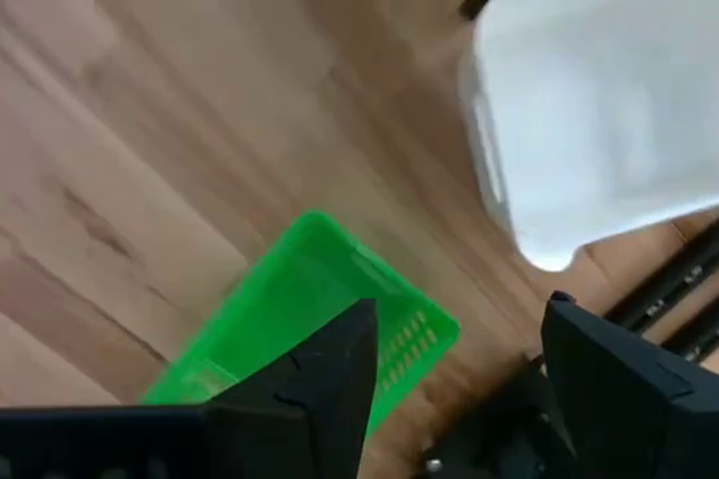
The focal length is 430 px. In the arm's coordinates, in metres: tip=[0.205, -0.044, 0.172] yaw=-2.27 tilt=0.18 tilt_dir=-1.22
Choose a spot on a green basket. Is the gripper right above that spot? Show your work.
Green basket: at (317, 272)
Where the gripper would land: (413, 212)
Error right in the picture ≈ -0.065 m
Error up in the picture ≈ -0.039 m
Picture right, in the arm's axes = (cos(yaw), sin(yaw)) = (cos(-2.27), sin(-2.27)) = (-0.644, -0.765)
Picture up, in the arm's axes = (-sin(yaw), cos(yaw)) = (0.765, -0.644)
Move = error right × picture right + error up × picture up = -0.065 × (-0.644, -0.765) + (-0.039) × (0.765, -0.644) = (0.012, 0.075) m
New position = tip + move = (0.205, -0.044) + (0.012, 0.075) = (0.217, 0.031) m
Length of the move = √(0.012² + 0.075²) = 0.076 m
Lined up (within 0.02 m)? 0.076 ≥ 0.02, so no
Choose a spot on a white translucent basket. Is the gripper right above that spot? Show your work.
White translucent basket: at (637, 127)
Where the gripper would land: (413, 212)
Error right in the picture ≈ 0.157 m
Error up in the picture ≈ 0.057 m
Picture right, in the arm's axes = (cos(yaw), sin(yaw)) = (cos(-2.27), sin(-2.27)) = (-0.644, -0.765)
Picture up, in the arm's axes = (-sin(yaw), cos(yaw)) = (0.765, -0.644)
Move = error right × picture right + error up × picture up = 0.157 × (-0.644, -0.765) + 0.057 × (0.765, -0.644) = (-0.058, -0.157) m
New position = tip + move = (0.205, -0.044) + (-0.058, -0.157) = (0.147, -0.201) m
Length of the move = √((-0.058)² + (-0.157)²) = 0.167 m
Lined up (within 0.02 m)? 0.167 ≥ 0.02, so no
